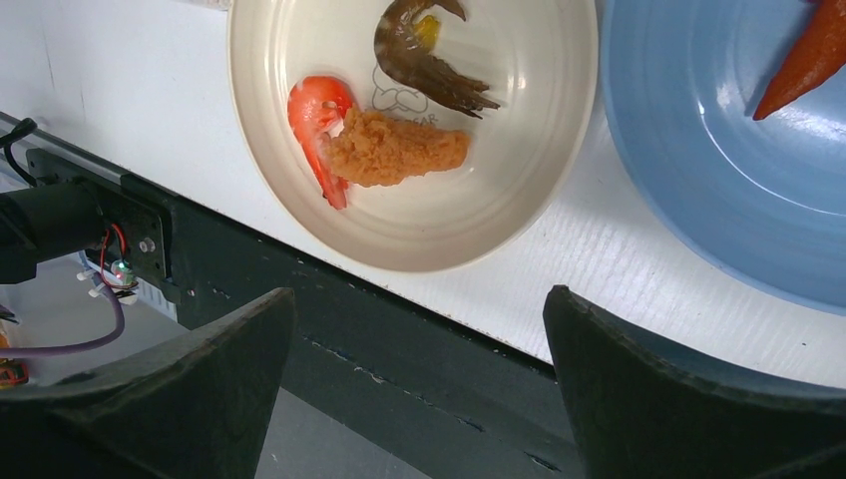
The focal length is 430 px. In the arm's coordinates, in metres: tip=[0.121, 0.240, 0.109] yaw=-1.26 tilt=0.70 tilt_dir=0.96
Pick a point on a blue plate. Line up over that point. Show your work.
Blue plate: at (738, 179)
Where the gripper would land: (490, 233)
Offset right in the picture ≈ 0.098 m
Offset up in the picture ≈ 0.033 m
Picture right, in the arm's axes = (cos(yaw), sin(yaw)) = (cos(-1.26), sin(-1.26)) = (0.306, -0.952)
Picture up, in the arm's axes = (-sin(yaw), cos(yaw)) = (0.952, 0.306)
Move = offset right × picture right + offset up × picture up = 0.098 × (0.306, -0.952) + 0.033 × (0.952, 0.306) = (0.061, -0.083) m
Goal = tip + move = (0.121, 0.240) + (0.061, -0.083) = (0.182, 0.157) m
Distance to move = √(0.061² + (-0.083)²) = 0.103 m
Already lined up (within 0.02 m)? 0.103 ≥ 0.02, so no
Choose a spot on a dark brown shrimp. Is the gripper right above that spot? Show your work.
Dark brown shrimp: at (415, 69)
Where the gripper would land: (490, 233)
Offset right in the picture ≈ -0.045 m
Offset up in the picture ≈ 0.076 m
Picture right, in the arm's axes = (cos(yaw), sin(yaw)) = (cos(-1.26), sin(-1.26)) = (0.306, -0.952)
Picture up, in the arm's axes = (-sin(yaw), cos(yaw)) = (0.952, 0.306)
Move = offset right × picture right + offset up × picture up = -0.045 × (0.306, -0.952) + 0.076 × (0.952, 0.306) = (0.059, 0.066) m
Goal = tip + move = (0.121, 0.240) + (0.059, 0.066) = (0.180, 0.306) m
Distance to move = √(0.059² + 0.066²) = 0.089 m
Lined up (within 0.02 m)? 0.089 ≥ 0.02, so no
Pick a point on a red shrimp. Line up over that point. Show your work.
Red shrimp: at (321, 102)
Where the gripper would land: (490, 233)
Offset right in the picture ≈ -0.104 m
Offset up in the picture ≈ 0.061 m
Picture right, in the arm's axes = (cos(yaw), sin(yaw)) = (cos(-1.26), sin(-1.26)) = (0.306, -0.952)
Picture up, in the arm's axes = (-sin(yaw), cos(yaw)) = (0.952, 0.306)
Move = offset right × picture right + offset up × picture up = -0.104 × (0.306, -0.952) + 0.061 × (0.952, 0.306) = (0.026, 0.118) m
Goal = tip + move = (0.121, 0.240) + (0.026, 0.118) = (0.147, 0.358) m
Distance to move = √(0.026² + 0.118²) = 0.121 m
Already lined up (within 0.02 m)? 0.121 ≥ 0.02, so no
